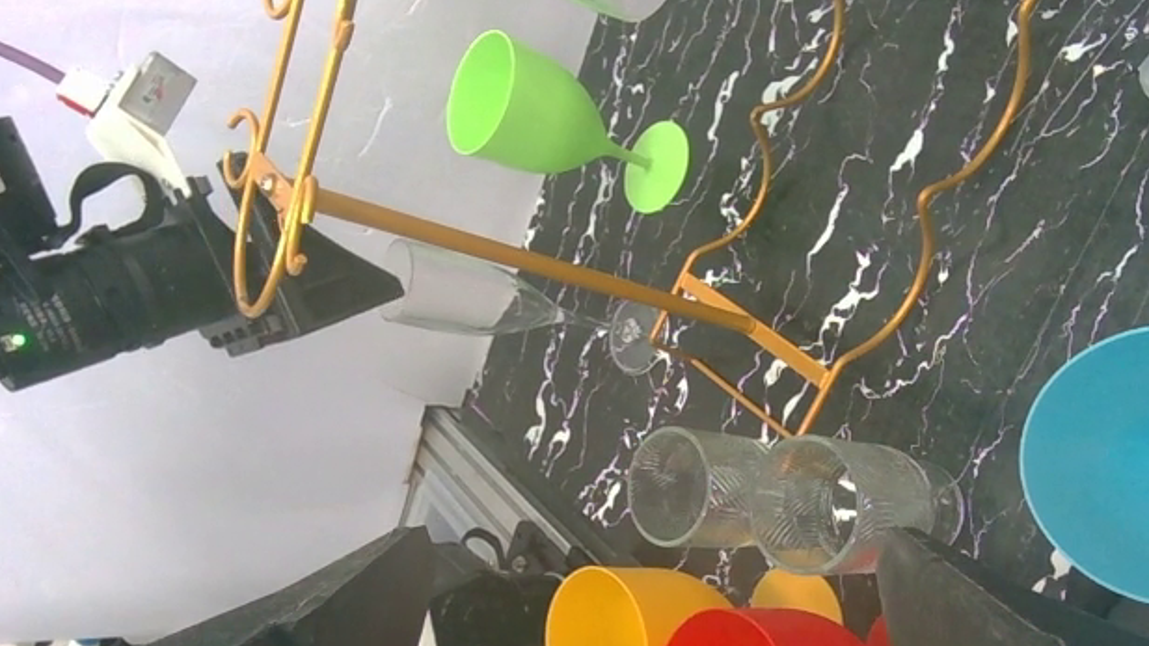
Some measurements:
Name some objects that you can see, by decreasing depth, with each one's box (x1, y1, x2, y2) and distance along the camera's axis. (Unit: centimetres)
- yellow plastic cup: [750, 570, 844, 626], 53.3 cm
- green plastic goblet: [447, 30, 689, 214], 51.6 cm
- clear drinking glass: [380, 238, 665, 374], 51.5 cm
- clear drinking glass: [628, 426, 767, 547], 48.2 cm
- clear drinking glass: [750, 436, 963, 575], 41.7 cm

